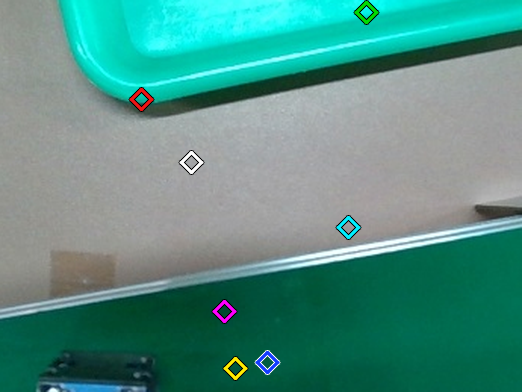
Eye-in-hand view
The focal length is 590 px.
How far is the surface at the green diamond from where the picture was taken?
The surface at the green diamond sits about 0.270 m away.
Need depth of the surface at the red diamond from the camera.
Roughly 0.247 m.
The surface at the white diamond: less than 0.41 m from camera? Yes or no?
yes
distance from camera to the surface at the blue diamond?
The camera is 0.204 m from the surface at the blue diamond.
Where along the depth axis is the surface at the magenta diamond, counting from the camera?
Looks like 0.204 m.
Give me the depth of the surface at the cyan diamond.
0.274 m, roughly.
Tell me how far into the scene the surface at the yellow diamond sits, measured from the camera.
It's about 0.204 m away.
